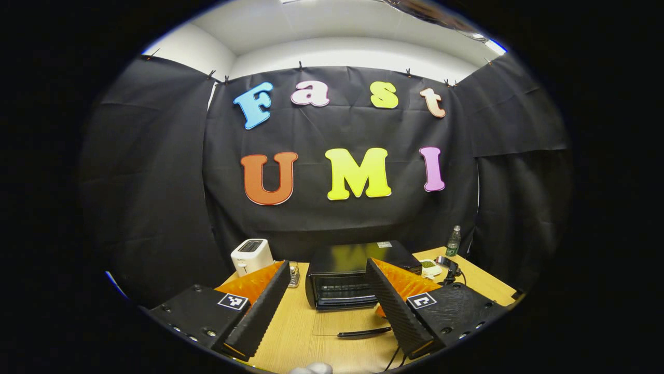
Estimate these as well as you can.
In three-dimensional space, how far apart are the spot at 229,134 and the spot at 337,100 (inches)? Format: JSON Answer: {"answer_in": 26.3}
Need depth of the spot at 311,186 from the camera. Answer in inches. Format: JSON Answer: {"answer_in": 32.1}
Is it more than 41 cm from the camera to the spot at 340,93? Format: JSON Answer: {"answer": true}
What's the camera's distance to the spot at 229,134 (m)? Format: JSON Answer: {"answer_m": 0.785}
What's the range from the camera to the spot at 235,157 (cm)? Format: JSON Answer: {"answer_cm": 80.4}
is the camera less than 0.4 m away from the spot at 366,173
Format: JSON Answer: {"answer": false}
